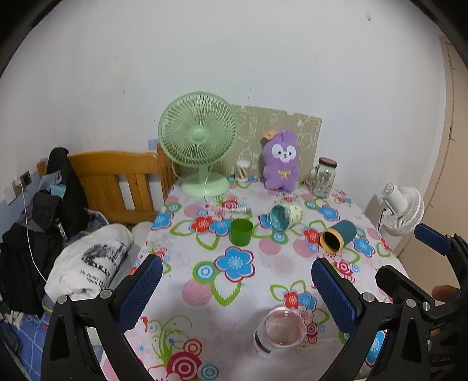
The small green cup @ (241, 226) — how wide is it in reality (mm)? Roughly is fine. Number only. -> 48
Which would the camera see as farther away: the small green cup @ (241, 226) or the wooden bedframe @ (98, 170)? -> wooden bedframe
